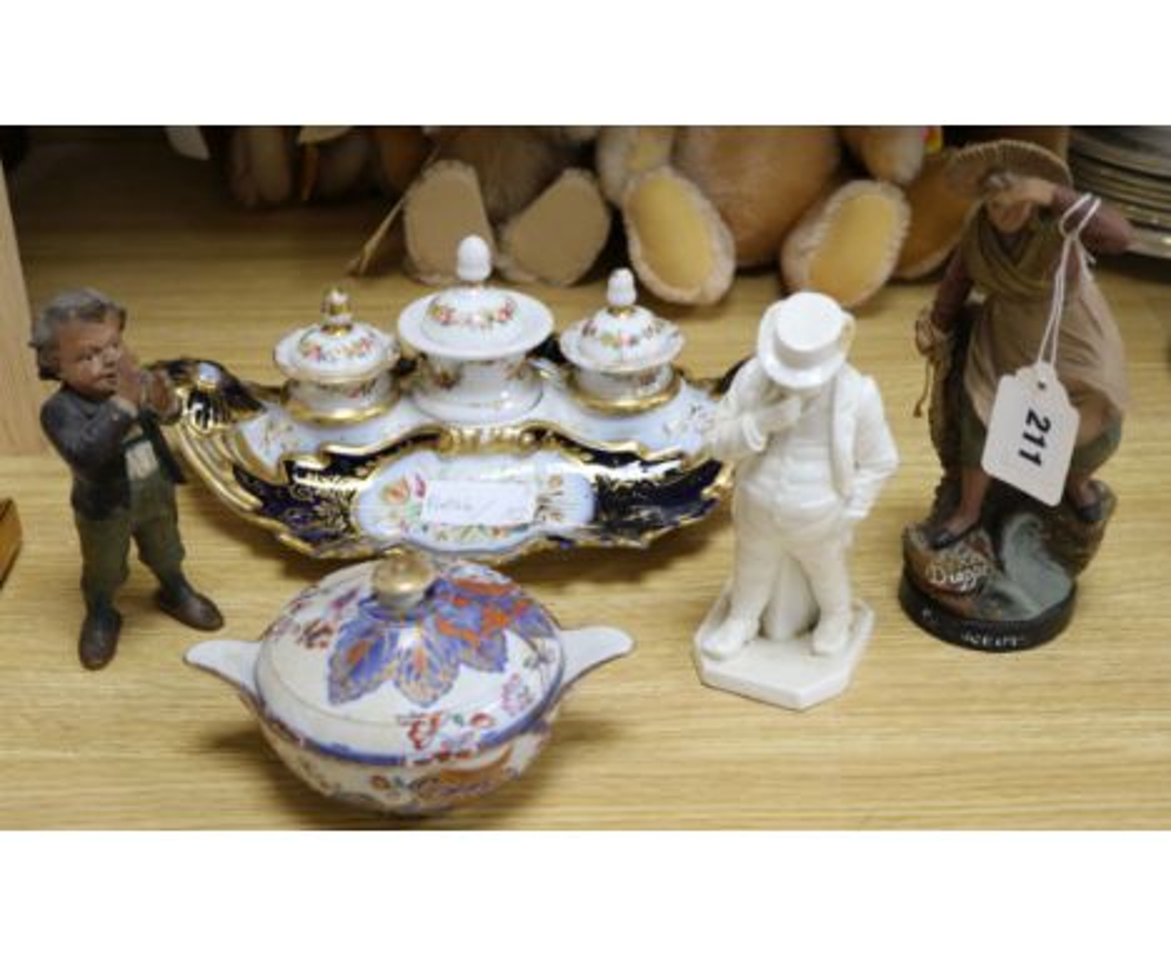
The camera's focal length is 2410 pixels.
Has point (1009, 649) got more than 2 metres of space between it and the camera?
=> no
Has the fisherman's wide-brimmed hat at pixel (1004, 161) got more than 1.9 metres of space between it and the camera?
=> no
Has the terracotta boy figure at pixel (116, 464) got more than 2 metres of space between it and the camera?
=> no
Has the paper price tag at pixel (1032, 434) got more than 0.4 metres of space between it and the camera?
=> yes
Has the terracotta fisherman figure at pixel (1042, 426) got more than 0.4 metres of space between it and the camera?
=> yes
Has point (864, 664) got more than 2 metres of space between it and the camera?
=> no
